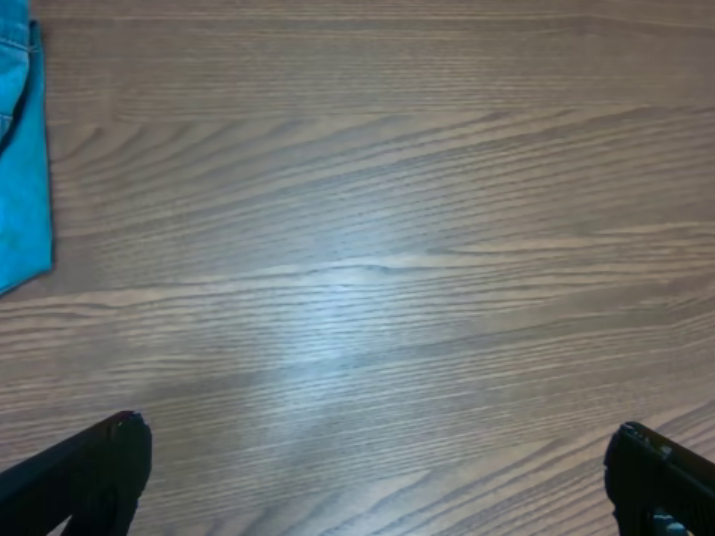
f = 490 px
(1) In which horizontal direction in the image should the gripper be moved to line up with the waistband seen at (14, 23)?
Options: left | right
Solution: left
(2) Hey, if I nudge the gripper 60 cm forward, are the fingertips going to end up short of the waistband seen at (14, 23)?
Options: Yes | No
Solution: No
